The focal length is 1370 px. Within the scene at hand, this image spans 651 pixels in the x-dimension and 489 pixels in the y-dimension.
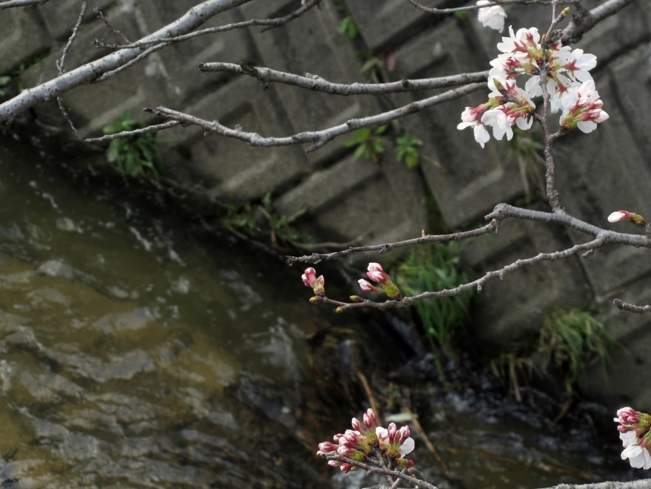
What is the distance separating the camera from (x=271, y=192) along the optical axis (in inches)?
312

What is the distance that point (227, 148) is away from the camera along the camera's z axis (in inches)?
314

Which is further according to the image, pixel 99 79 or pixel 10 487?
pixel 10 487

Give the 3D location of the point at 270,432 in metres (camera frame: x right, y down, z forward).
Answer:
(-0.25, 0.88, 6.39)

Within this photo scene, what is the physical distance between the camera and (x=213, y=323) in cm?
732

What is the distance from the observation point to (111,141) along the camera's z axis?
26.2 feet

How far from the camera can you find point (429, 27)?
23.2 feet

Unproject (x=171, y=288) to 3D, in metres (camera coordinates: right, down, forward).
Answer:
(-0.85, 0.24, 7.52)

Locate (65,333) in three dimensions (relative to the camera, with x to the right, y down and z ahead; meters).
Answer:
(-1.25, 0.43, 6.56)

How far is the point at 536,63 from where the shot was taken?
3.60m

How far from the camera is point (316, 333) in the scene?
7486mm

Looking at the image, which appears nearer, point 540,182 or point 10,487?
point 10,487

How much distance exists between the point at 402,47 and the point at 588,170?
3.85ft

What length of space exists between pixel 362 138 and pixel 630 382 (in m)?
1.92

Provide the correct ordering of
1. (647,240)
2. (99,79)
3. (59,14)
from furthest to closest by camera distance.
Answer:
(59,14)
(99,79)
(647,240)

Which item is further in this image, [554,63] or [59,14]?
[59,14]

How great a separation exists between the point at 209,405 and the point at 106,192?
238 centimetres

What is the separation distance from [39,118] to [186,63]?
135 centimetres

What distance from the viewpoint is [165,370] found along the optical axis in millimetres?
6533

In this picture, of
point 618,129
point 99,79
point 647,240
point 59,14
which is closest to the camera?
point 647,240

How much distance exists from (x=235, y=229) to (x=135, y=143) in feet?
2.60

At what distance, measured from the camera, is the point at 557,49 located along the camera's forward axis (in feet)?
11.8

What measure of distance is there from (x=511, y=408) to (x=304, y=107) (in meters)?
2.01
